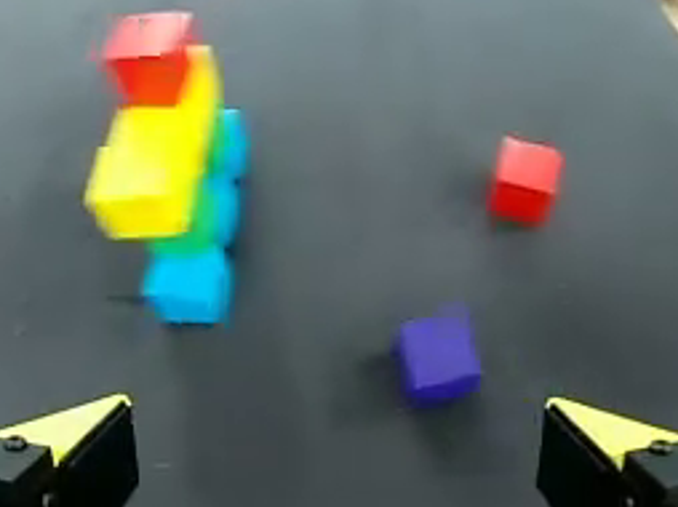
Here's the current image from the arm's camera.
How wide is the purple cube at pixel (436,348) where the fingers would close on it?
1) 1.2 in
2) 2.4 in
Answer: 1) 1.2 in
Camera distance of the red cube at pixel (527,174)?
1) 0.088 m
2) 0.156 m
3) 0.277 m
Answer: 3) 0.277 m
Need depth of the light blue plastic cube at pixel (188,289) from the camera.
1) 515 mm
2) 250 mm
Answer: 2) 250 mm
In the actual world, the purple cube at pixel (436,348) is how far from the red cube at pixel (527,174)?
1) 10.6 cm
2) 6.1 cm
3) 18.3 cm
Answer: 1) 10.6 cm
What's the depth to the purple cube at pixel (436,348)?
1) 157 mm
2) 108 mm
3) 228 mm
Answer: 3) 228 mm
